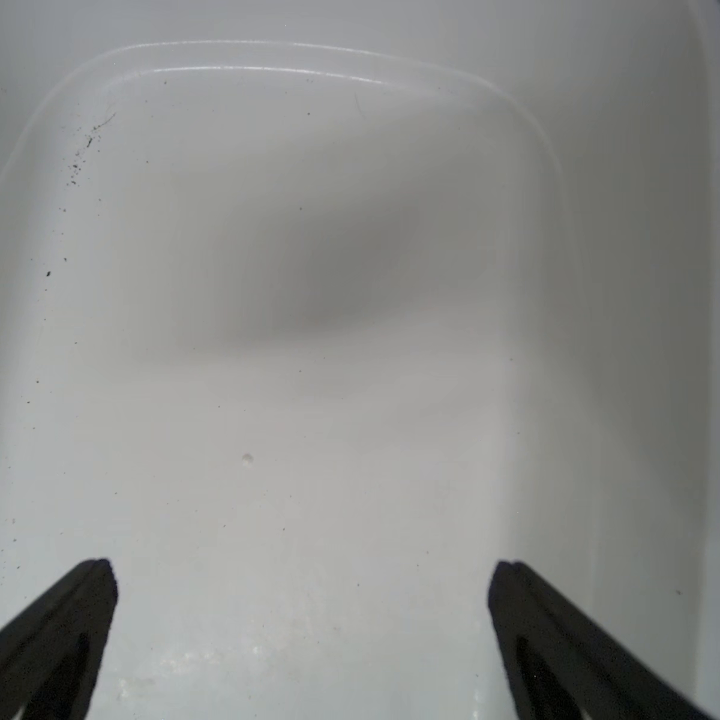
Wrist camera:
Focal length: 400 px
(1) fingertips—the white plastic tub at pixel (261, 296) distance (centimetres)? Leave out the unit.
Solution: 16.1
